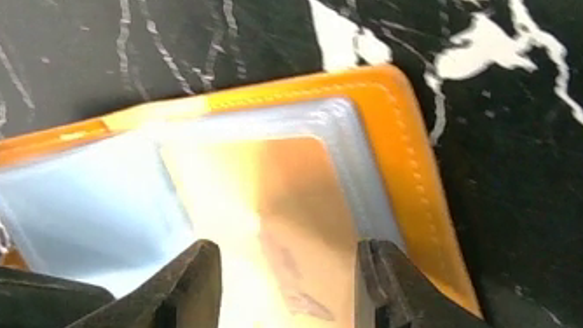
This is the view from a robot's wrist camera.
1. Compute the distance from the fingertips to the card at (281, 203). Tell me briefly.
Around 0.6 inches to the card at (281, 203).
